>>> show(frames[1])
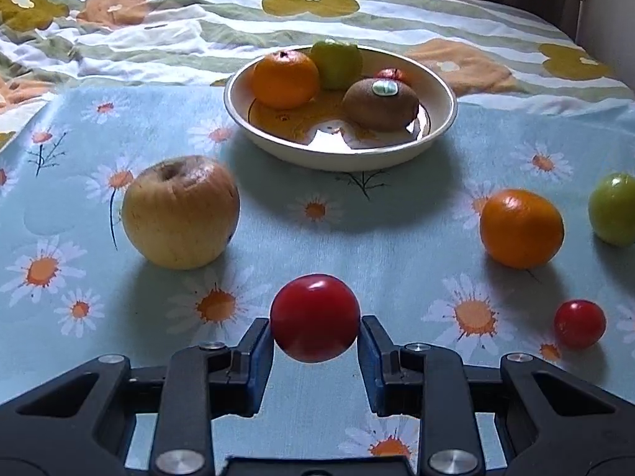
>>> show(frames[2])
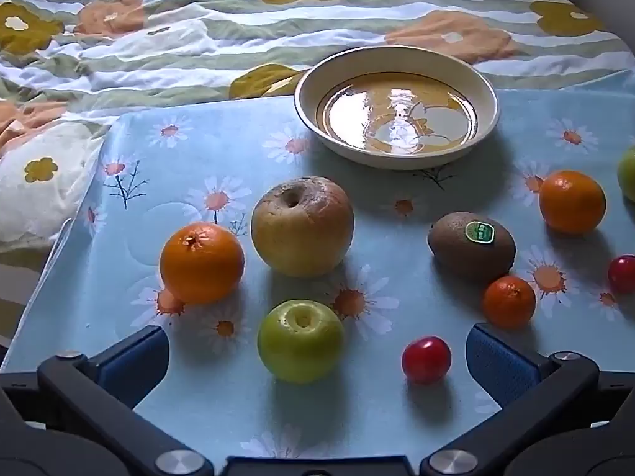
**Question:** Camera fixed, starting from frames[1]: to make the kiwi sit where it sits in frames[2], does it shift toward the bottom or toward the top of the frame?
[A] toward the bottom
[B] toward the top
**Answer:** [A]

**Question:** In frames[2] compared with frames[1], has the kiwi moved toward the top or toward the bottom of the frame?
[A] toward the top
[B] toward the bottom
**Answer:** [B]

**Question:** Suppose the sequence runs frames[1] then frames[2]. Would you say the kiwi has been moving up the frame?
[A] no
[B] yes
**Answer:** [A]

